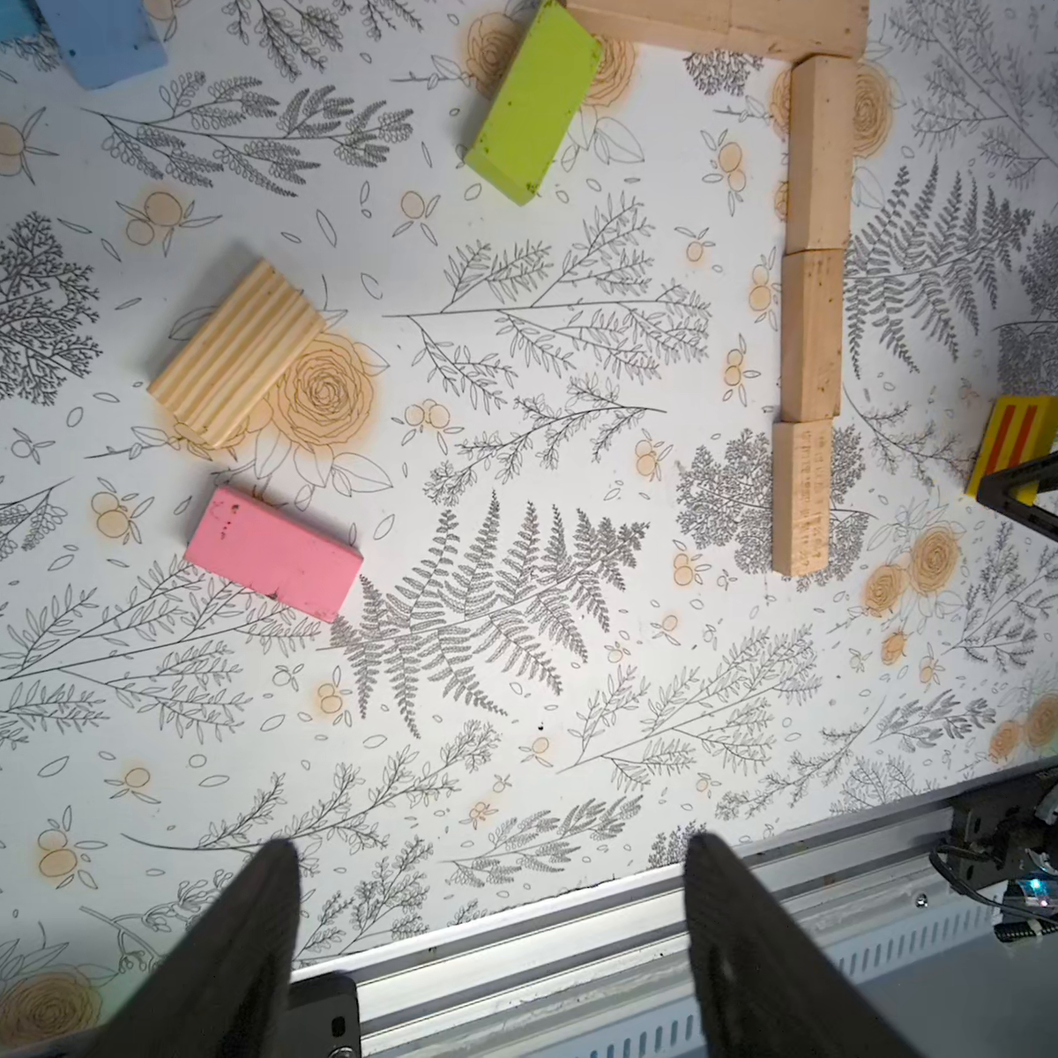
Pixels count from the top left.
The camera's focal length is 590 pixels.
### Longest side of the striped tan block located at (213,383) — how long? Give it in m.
0.060

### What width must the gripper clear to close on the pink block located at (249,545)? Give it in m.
0.029

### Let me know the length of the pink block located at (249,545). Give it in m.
0.059

